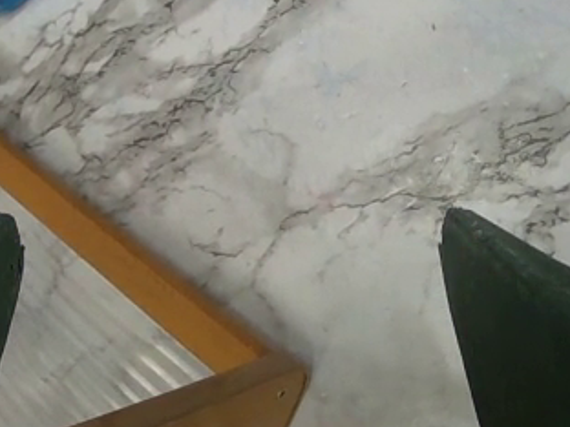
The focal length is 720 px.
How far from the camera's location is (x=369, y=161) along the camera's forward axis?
28.1 cm

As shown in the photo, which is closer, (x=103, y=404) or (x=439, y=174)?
(x=439, y=174)

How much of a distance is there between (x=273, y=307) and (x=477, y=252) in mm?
190

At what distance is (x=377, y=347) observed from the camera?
11.14 inches

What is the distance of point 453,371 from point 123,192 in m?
0.177

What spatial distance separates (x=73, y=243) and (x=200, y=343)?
0.282ft

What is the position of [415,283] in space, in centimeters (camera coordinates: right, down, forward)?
(4.8, 2.6, 27.4)

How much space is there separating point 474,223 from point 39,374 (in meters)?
0.315

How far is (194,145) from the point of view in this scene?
1.076 feet

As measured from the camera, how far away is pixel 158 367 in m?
0.341

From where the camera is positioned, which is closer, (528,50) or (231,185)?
(528,50)

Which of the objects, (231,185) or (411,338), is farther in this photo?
(231,185)

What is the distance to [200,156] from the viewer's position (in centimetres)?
32.6

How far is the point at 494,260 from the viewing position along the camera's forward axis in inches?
4.57

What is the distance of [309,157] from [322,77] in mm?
33

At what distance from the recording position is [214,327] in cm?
29.5

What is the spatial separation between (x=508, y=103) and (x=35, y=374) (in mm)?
282

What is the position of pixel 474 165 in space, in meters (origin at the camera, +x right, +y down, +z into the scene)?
(0.068, -0.018, 0.260)

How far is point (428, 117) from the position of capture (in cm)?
26.8

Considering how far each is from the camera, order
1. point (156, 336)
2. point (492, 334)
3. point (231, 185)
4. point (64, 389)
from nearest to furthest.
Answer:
point (492, 334) < point (231, 185) < point (156, 336) < point (64, 389)

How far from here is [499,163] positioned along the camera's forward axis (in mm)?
254

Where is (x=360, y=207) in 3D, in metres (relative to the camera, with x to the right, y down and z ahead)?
(0.029, -0.003, 0.284)

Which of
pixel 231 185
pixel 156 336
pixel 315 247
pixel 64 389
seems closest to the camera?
pixel 315 247
